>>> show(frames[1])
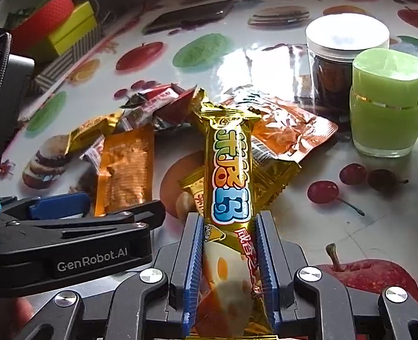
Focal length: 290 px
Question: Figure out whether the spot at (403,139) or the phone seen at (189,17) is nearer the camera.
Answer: spot at (403,139)

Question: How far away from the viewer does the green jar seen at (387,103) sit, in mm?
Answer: 140

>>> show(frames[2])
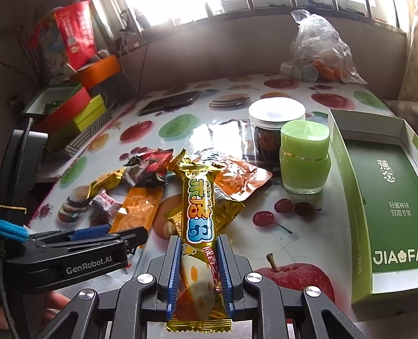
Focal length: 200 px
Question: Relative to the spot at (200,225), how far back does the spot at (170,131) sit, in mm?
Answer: 251

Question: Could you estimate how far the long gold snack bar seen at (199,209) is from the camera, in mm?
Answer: 127

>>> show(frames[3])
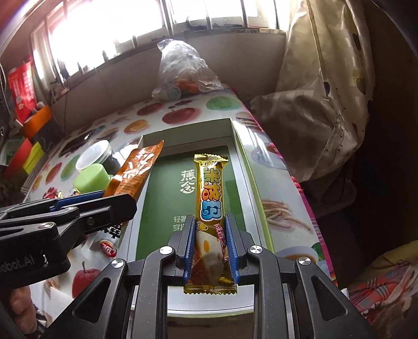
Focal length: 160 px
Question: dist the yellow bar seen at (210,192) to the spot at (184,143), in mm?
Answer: 153

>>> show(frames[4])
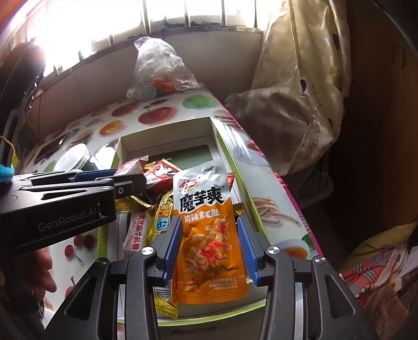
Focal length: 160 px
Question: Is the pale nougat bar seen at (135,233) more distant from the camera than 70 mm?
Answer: yes

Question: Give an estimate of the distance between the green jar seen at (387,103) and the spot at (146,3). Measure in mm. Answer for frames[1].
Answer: 705

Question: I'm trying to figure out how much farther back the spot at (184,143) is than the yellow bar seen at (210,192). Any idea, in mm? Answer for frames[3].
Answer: 130

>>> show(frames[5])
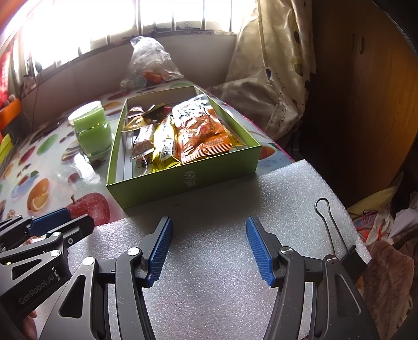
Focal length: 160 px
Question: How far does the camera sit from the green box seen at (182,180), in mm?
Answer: 143

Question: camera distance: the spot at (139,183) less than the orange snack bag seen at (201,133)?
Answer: yes

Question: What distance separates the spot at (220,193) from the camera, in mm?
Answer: 150

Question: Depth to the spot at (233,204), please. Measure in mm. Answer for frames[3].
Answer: 173

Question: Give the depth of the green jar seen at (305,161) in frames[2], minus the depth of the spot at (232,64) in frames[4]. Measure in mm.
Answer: -350

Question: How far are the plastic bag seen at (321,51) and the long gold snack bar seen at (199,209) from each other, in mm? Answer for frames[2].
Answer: 493

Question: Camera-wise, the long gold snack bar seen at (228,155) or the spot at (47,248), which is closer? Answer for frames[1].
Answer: spot at (47,248)

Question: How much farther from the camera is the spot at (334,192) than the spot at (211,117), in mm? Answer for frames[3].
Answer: 135

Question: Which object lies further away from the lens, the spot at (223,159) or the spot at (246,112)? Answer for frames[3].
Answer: spot at (246,112)

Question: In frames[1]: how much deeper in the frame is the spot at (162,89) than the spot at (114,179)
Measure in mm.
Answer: 73

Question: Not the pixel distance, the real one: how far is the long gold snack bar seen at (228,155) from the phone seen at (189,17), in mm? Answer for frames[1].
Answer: 413

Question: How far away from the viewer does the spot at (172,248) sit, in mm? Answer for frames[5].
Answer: 115

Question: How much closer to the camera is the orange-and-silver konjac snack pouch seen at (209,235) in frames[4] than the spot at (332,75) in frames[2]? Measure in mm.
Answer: 283

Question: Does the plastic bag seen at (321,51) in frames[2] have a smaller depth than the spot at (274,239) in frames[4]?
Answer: no

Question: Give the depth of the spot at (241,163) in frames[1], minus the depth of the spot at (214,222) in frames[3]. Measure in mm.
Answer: 20

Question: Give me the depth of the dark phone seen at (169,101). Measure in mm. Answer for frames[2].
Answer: 496

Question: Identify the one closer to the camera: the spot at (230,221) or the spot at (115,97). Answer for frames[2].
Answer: spot at (230,221)

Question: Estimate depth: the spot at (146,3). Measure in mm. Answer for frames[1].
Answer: 650

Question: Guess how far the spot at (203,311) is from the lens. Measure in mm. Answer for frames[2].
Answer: 86

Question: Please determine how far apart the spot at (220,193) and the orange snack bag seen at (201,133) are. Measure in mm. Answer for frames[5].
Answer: 66

